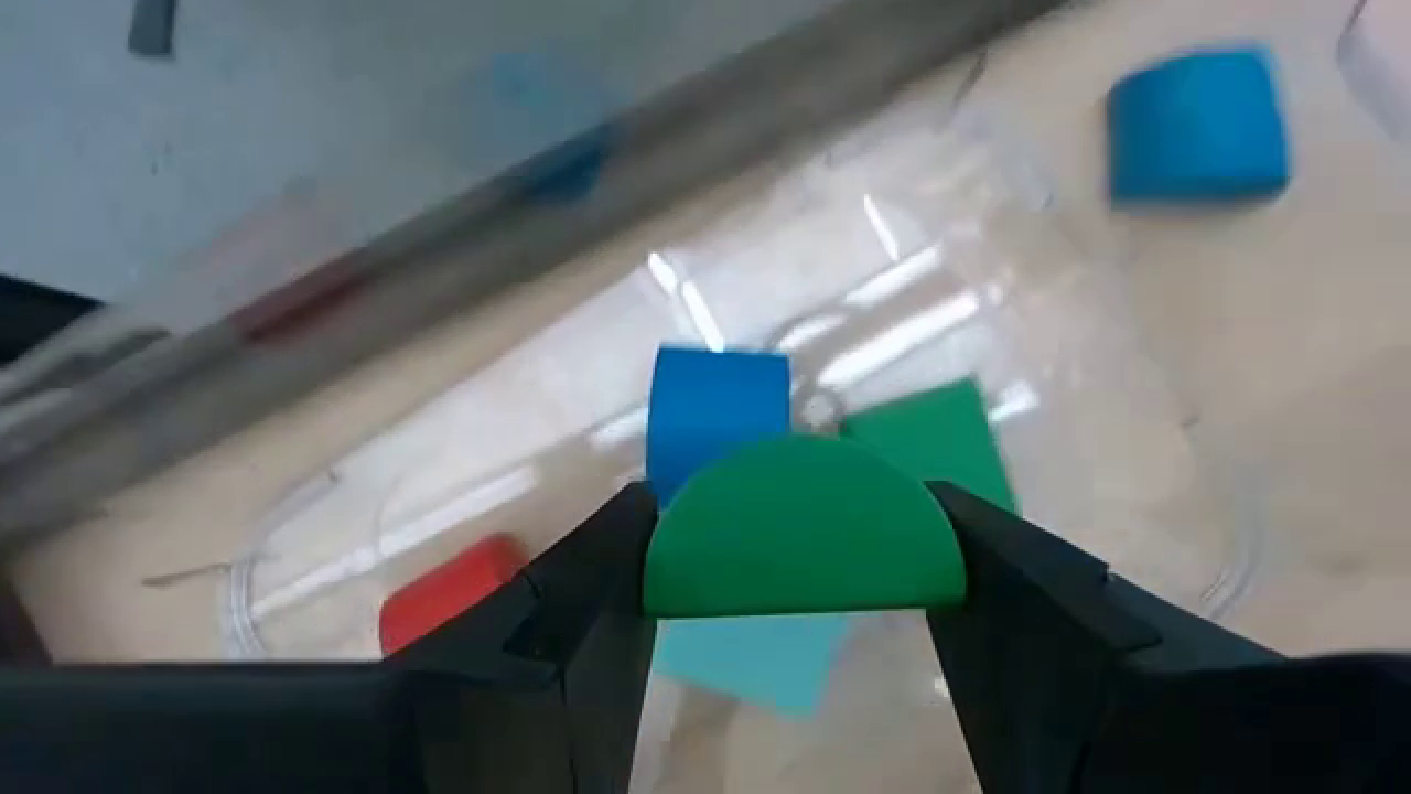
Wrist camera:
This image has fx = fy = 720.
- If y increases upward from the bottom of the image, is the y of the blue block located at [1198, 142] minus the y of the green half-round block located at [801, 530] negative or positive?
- positive
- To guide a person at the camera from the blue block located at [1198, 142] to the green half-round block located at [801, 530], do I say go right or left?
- left
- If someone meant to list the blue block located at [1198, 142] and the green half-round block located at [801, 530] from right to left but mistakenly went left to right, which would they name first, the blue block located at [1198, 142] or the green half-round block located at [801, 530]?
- the green half-round block
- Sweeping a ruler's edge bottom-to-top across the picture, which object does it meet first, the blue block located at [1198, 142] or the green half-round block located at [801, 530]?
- the green half-round block
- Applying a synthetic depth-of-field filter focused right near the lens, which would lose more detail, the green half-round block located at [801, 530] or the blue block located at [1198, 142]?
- the blue block
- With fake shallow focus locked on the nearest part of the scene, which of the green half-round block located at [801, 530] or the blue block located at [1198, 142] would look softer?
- the blue block
